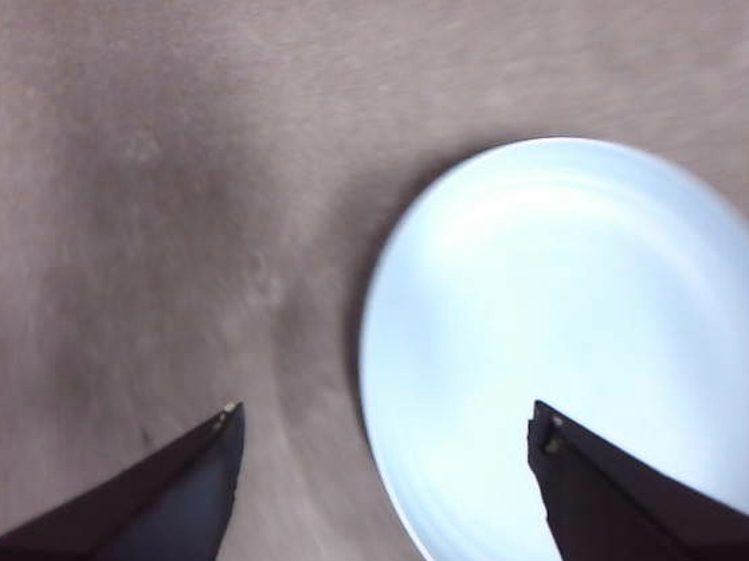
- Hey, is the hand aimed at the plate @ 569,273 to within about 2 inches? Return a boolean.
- false
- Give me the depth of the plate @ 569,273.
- 10.6 inches
